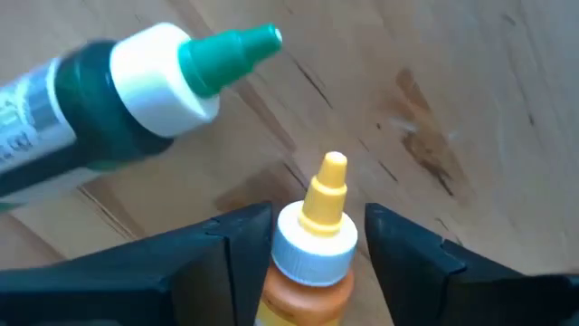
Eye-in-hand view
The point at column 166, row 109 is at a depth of seventy-eight millimetres.
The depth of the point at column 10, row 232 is one hundred forty-five millimetres.
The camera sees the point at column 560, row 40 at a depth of eighty-five millimetres.
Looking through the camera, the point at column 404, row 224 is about eighty-four millimetres away.
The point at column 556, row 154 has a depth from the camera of one hundred millimetres.
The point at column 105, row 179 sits one hundred twenty-four millimetres from the camera.
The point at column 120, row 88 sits seventy-five millimetres from the camera.
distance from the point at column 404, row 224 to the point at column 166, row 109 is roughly seventy-four millimetres
